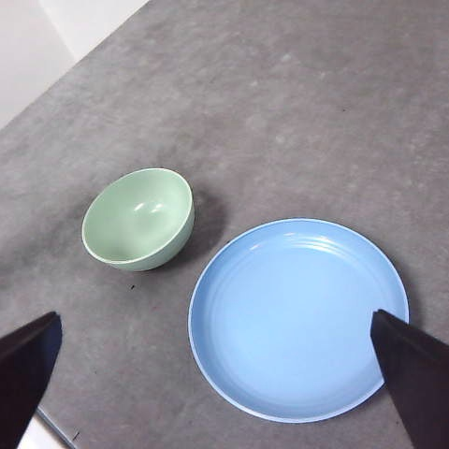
The fingertips would draw level with the blue plate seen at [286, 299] after a forward move of 25.8 cm.
Laterally, the green bowl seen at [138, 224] lies away from the gripper tips by 10.0 cm to the left.
The gripper's remaining advance to be level with the green bowl is 40.6 cm.
The side offset from the fingertips to the blue plate works out to 7.0 cm to the right.
